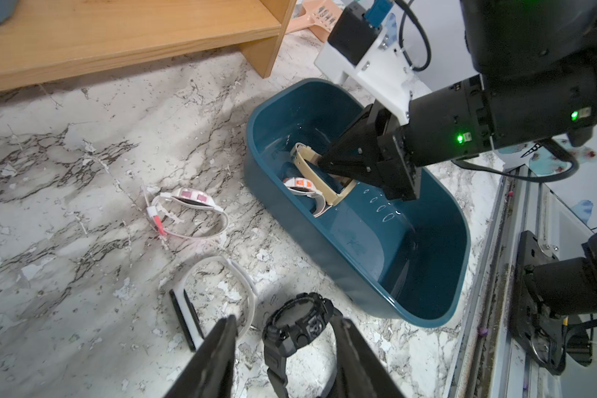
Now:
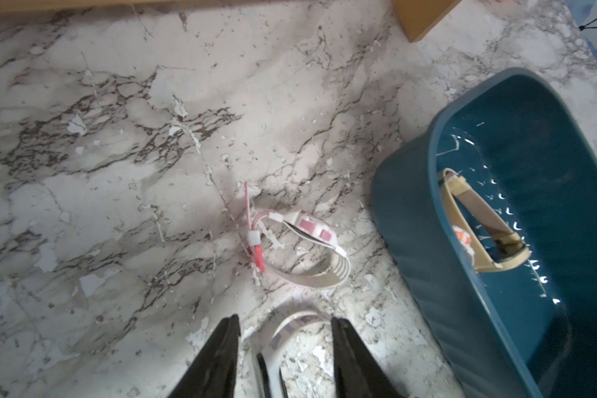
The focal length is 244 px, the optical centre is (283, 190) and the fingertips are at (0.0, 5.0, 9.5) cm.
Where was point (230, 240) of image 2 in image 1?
[140, 224]
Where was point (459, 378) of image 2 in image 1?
[338, 285]
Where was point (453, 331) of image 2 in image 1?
[321, 255]
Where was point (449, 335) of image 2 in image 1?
[320, 258]
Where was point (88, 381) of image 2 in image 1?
[35, 336]
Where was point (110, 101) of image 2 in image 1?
[33, 151]
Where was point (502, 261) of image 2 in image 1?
[340, 192]
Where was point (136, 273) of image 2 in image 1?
[67, 257]
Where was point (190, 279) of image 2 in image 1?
[111, 254]
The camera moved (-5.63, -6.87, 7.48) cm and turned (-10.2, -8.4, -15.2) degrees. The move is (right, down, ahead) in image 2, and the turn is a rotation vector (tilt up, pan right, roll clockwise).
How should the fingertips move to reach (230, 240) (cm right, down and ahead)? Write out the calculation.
Same point in image 1: (140, 224)
Lens distortion: small
With the camera's turn undone = (140, 224) rotated by (10.2, 8.4, 15.2) degrees = (186, 148)
Parallax in y = 148 - 240 = -92 px
Pixels from centre = 148 - 190 = -42 px
Depth = (focal length * move down - pixels from centre * move ahead) / parallax = (244 * (-6.87) - (-42) * 7.48) / (-92) = (-1676.28 - (-314.16)) / (-92) = -1362.12 / (-92) = 14.8 cm
Right of the camera ≈ -3.2 cm
Down from the camera ≈ 2.8 cm
From the fingertips = (right, down, depth) - fingertips = (-3.2, 2.8, 14.8) - (0.0, 5.0, 9.5) = (-3.2, -2.2, 5.3) cm
Between the fingers? no
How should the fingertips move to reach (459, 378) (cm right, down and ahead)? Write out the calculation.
Same point in image 1: (338, 285)
Lens distortion: small
With the camera's turn undone = (338, 285) rotated by (10.2, 8.4, 15.2) degrees = (351, 256)
Parallax in y = 256 - 378 = -122 px
Pixels from centre = 256 - 190 = 66 px
Depth = (focal length * move down - pixels from centre * move ahead) / parallax = (244 * (-6.87) - 66 * 7.48) / (-122) = (-1676.28 - 493.68) / (-122) = -2169.96 / (-122) = 17.8 cm
Right of the camera ≈ 12.9 cm
Down from the camera ≈ 12.9 cm
From the fingertips = (right, down, depth) - fingertips = (12.9, 12.9, 17.8) - (0.0, 5.0, 9.5) = (12.9, 7.9, 8.3) cm
Between the fingers? no
